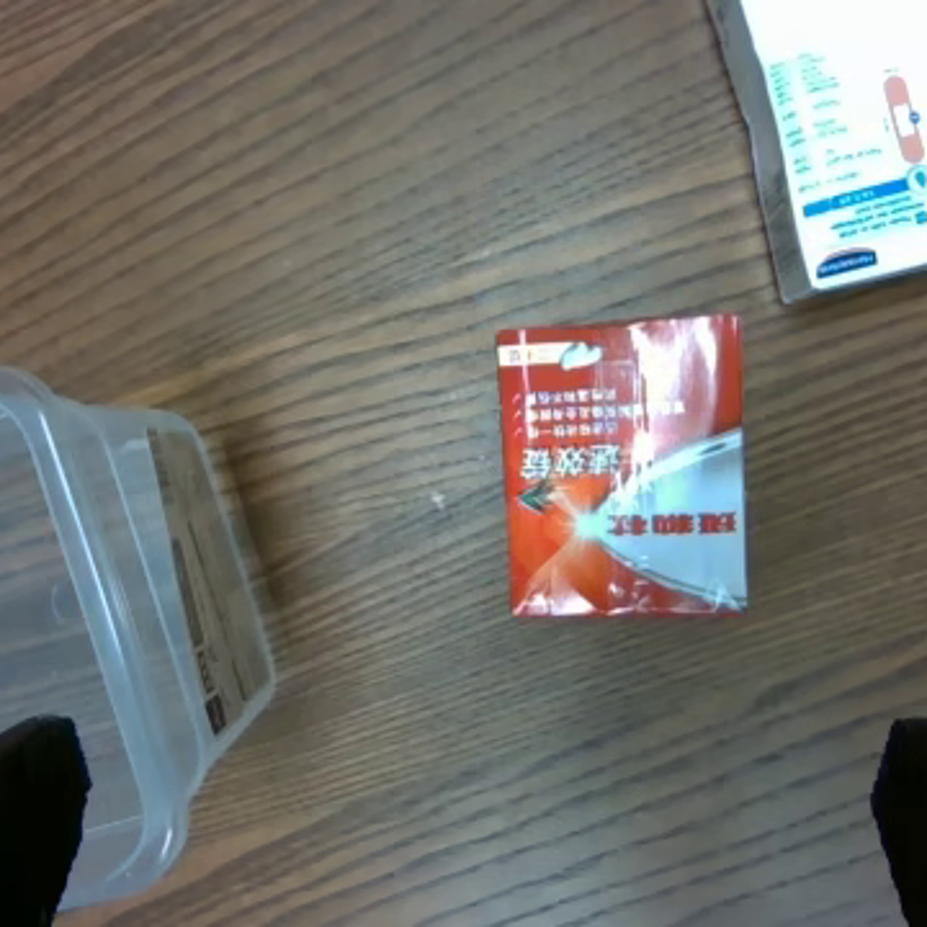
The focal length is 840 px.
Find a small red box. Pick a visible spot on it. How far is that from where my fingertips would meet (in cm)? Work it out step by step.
Where the fingertips would meet: pixel (467, 767), depth ~ 9.5 cm
Small red box: pixel (624, 469), depth ~ 24.4 cm
Forward = object depth - fingertip depth = 24.4 - 9.5 = 14.9 cm
Right of the fingertips ~ 4.5 cm
Down from the fingertips ~ -3.2 cm
Total distance = sqrt(forward**2 + right**2 + down**2) = sqrt(14.9**2 + 4.5**2 + (-3.2)**2) = 15.9 cm
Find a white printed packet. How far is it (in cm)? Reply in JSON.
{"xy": [917, 104], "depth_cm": 21.9}
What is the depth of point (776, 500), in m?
0.27
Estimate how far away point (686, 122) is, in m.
0.26
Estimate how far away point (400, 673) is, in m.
0.29
